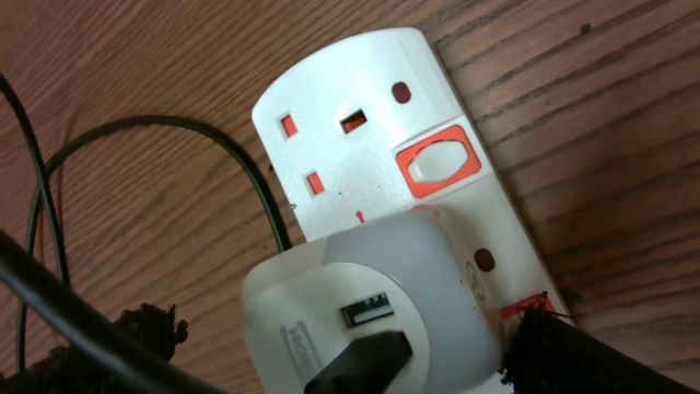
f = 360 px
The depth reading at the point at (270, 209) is 15.9 centimetres.
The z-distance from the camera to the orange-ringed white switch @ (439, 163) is 10.5 centimetres.
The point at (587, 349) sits 6.9 centimetres from the camera.
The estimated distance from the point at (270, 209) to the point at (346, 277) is 8.5 centimetres.
